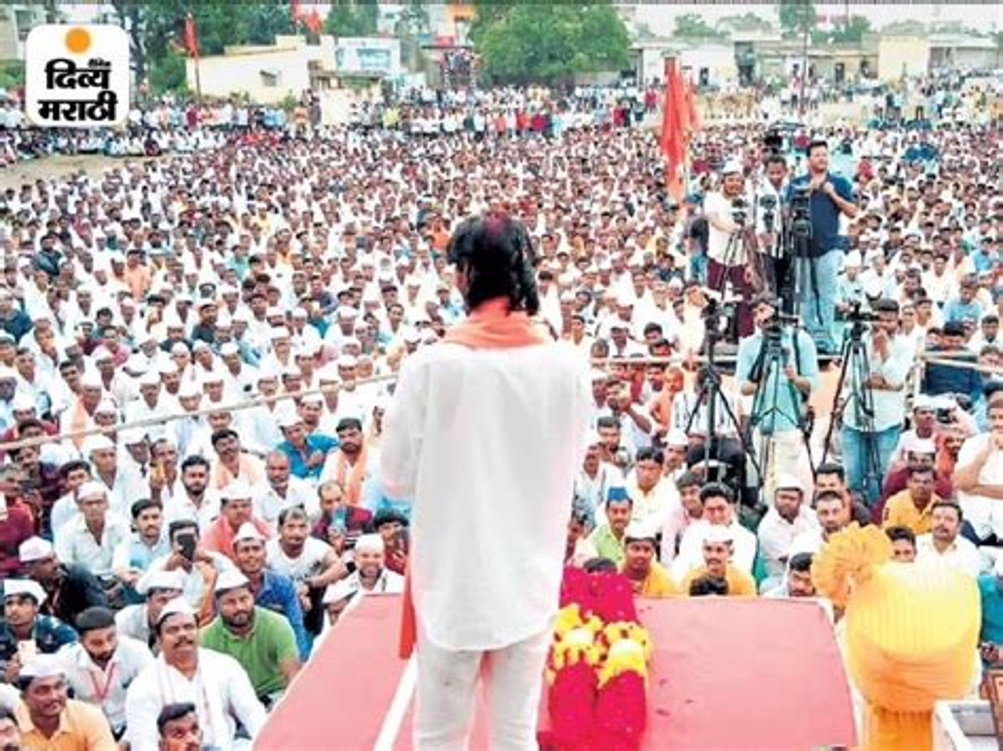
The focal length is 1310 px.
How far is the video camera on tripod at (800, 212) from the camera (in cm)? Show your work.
Opposite edges: (799, 187), (800, 234)
Real size ≈ 20.7 cm
Apparent size = √((800 − 799)² + (234 − 187)²) = 47 px
Distance = focal length × real size ÷ apparent size = 1310 × 20.7 ÷ 47 = 577.0 cm
